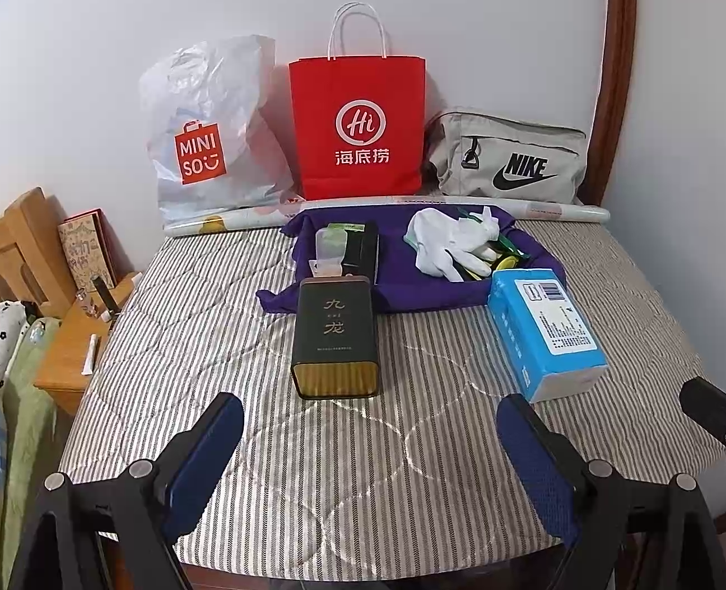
Q1. Who's farther from the camera here, the spot at (346, 563) or the spot at (572, 252)? Answer in a sentence.
A1. The farther one is the spot at (572, 252).

Q2. Which of the spot at (558, 384) and the spot at (505, 287) is the camera farther from? Answer in a sentence.
A2. That's the spot at (505, 287).

Q3. What is the distance between the spot at (505, 287) and the spot at (346, 563), measured point to point? Answer in a sentence.
A3. The distance is about 12.9 inches.

